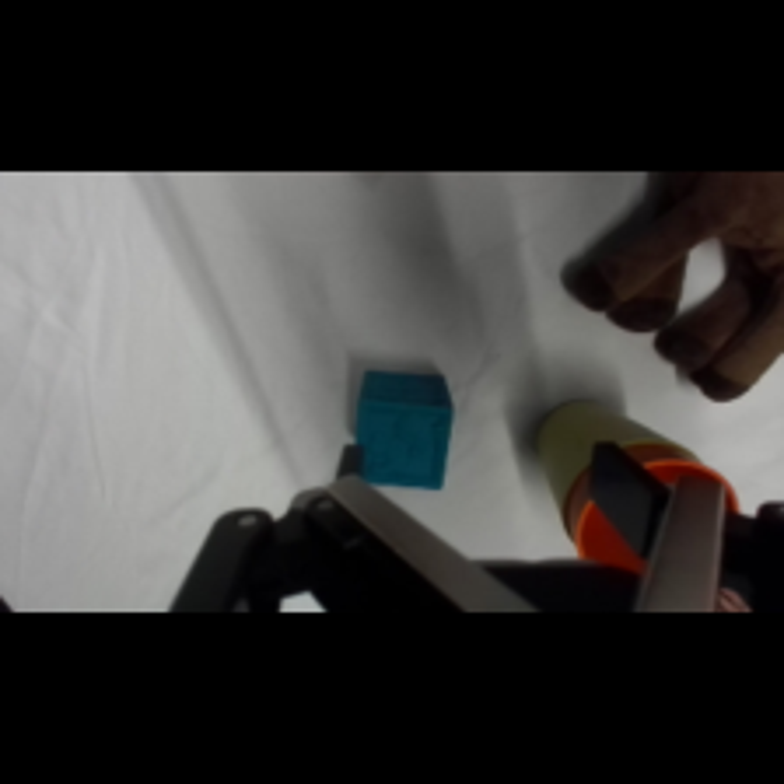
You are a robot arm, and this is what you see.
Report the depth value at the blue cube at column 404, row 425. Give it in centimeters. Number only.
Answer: 24.7
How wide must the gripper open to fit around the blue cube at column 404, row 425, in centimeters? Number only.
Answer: 5.3
